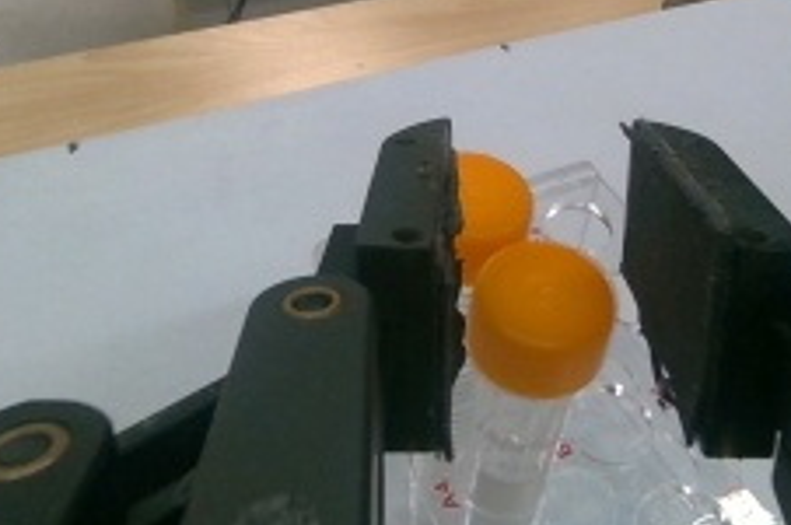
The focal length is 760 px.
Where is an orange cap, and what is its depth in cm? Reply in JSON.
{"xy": [540, 323], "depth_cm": 9.1}
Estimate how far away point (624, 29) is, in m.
0.396
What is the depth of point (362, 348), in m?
0.064
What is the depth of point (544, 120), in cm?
33.5
